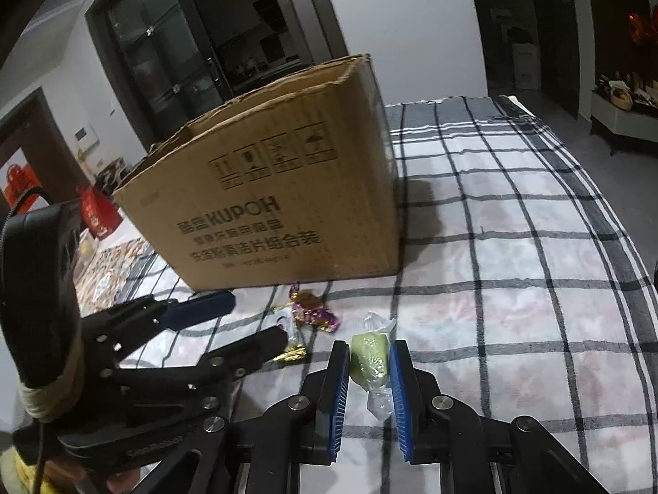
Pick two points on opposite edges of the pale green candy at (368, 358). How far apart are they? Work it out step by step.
Physical span ≈ 2.7 cm
Edge pixels: (368, 332), (369, 389)
Span in pixels = √((369 - 368)² + (389 - 332)²) = 57 px
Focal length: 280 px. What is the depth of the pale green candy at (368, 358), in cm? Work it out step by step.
Distance from the camera = focal length · physical span / span in pixels = 280 · 2.7 / 57 = 13.3 cm
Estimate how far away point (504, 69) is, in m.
2.31
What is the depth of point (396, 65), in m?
1.01
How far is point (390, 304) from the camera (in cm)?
21.1
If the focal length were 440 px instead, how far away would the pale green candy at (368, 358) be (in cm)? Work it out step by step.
Distance from the camera = focal length · physical span / span in pixels = 440 · 2.7 / 57 = 20.8 cm
